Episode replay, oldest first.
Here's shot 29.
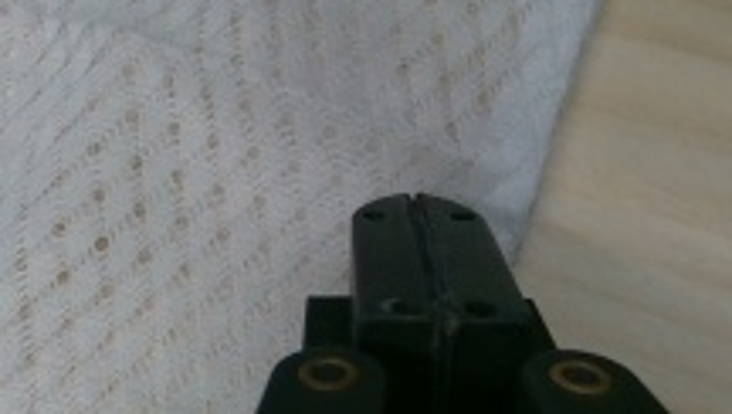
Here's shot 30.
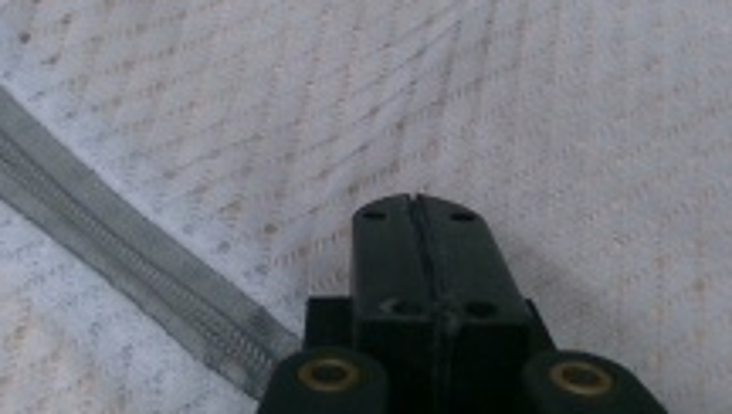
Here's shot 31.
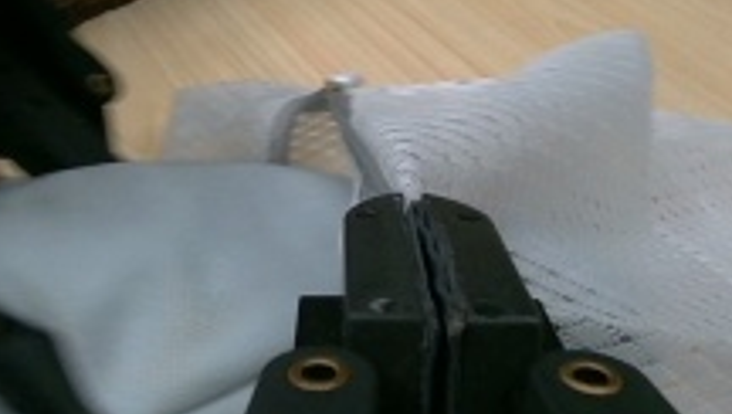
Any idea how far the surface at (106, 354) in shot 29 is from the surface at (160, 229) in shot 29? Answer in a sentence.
The Euclidean distance from the surface at (106, 354) in shot 29 to the surface at (160, 229) in shot 29 measures 2.6 centimetres.
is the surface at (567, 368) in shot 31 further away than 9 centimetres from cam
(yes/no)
no
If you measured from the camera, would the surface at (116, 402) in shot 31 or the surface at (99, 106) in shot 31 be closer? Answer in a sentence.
Between the surface at (116, 402) in shot 31 and the surface at (99, 106) in shot 31, the one that comes first in depth is the surface at (116, 402) in shot 31.
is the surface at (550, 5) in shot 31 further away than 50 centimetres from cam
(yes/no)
no
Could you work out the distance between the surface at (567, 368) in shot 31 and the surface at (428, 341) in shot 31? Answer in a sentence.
The vector from the surface at (567, 368) in shot 31 to the surface at (428, 341) in shot 31 has a length of 1.4 centimetres.
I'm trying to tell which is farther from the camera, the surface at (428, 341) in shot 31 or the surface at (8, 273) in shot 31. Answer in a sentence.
Out of the surface at (428, 341) in shot 31 and the surface at (8, 273) in shot 31, the one further from the camera is the surface at (8, 273) in shot 31.
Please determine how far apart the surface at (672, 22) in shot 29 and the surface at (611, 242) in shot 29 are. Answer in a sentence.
In the real scene, the surface at (672, 22) in shot 29 and the surface at (611, 242) in shot 29 are separated by 4.9 centimetres, point to point.
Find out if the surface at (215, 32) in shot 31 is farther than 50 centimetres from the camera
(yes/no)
no
